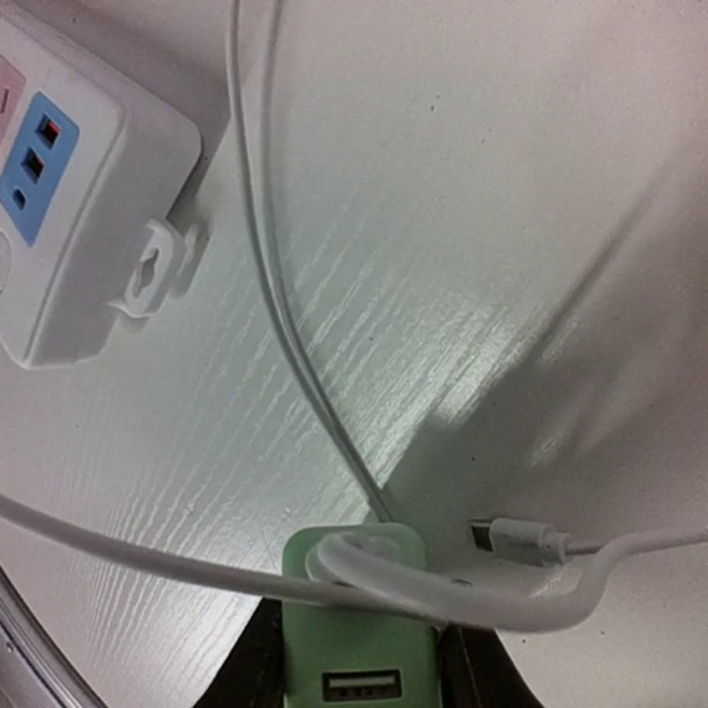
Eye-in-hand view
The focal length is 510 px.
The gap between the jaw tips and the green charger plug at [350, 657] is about 0.7 inches.
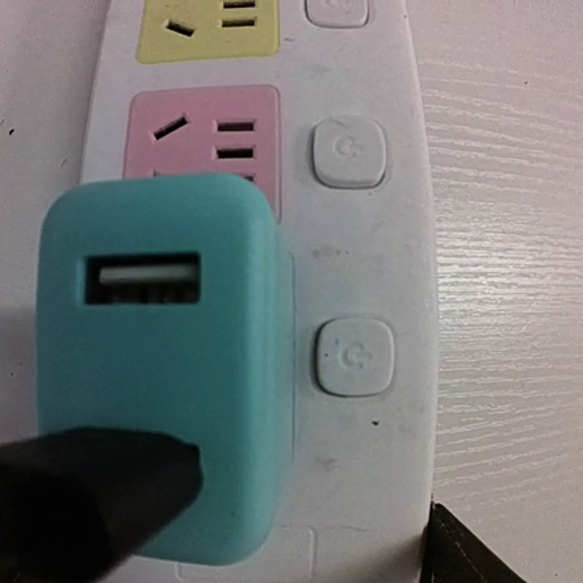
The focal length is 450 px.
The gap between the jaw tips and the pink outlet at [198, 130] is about 3.6 inches.
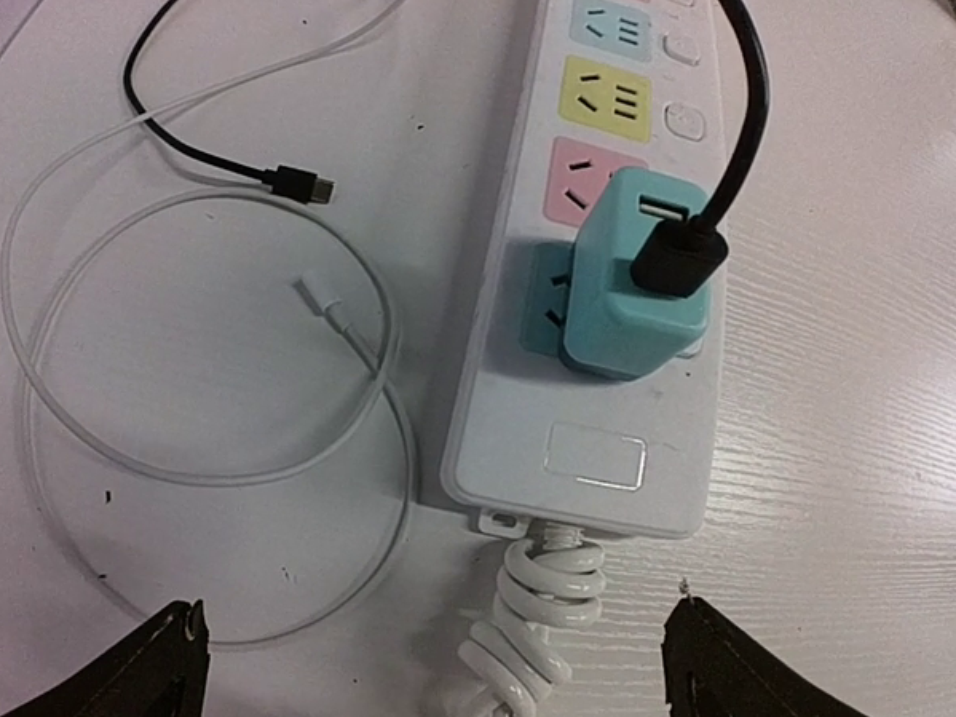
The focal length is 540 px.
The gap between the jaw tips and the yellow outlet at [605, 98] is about 7.0 inches.
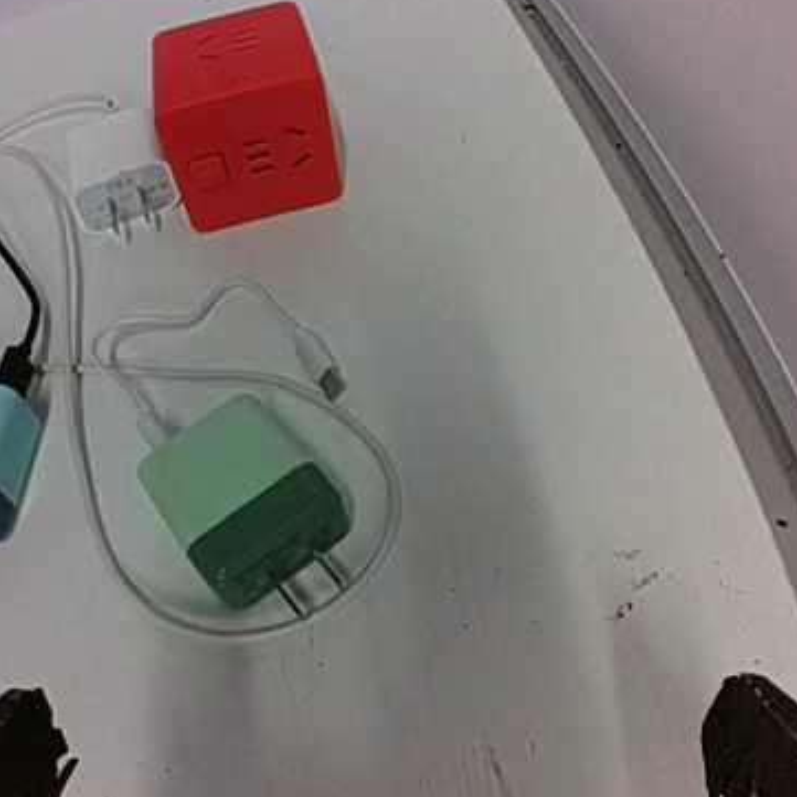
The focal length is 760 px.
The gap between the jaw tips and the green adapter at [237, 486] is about 4.1 inches.
